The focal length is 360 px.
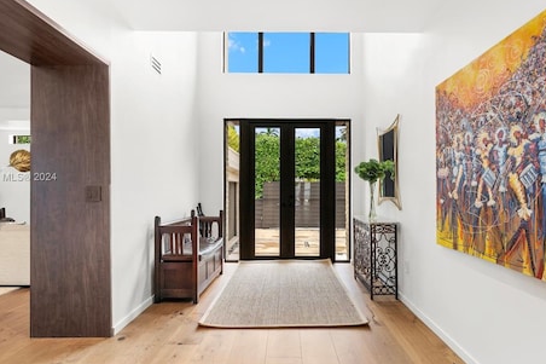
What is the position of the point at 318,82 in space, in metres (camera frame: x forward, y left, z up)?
(5.74, -0.73, 1.58)

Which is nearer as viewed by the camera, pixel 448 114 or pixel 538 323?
pixel 538 323

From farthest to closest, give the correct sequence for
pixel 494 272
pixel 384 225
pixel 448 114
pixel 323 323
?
pixel 384 225, pixel 323 323, pixel 448 114, pixel 494 272

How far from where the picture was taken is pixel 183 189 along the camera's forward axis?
4.83m

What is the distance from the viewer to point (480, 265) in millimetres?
2123

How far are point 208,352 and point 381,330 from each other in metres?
1.34

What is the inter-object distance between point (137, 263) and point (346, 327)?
75.2 inches

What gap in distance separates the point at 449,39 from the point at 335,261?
385cm

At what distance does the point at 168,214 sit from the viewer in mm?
4206

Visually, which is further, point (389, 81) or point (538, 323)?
point (389, 81)

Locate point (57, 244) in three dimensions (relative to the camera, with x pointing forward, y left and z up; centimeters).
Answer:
(284, 163, -47)

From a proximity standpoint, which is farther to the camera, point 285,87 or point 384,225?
point 285,87

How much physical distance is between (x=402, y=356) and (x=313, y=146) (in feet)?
12.3

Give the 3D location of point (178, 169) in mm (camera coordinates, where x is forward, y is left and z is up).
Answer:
(4610, 1181, 154)

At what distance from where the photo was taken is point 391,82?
13.1 feet

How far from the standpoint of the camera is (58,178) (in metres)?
2.85

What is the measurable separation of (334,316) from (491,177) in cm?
184

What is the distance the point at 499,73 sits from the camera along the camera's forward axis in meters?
1.84

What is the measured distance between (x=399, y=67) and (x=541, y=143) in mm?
2403

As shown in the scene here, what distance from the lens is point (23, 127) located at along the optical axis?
7602 mm

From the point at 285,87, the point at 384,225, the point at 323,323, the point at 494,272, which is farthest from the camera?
the point at 285,87

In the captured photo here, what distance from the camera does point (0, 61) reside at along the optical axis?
4.40 m

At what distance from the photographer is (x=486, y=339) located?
2064mm
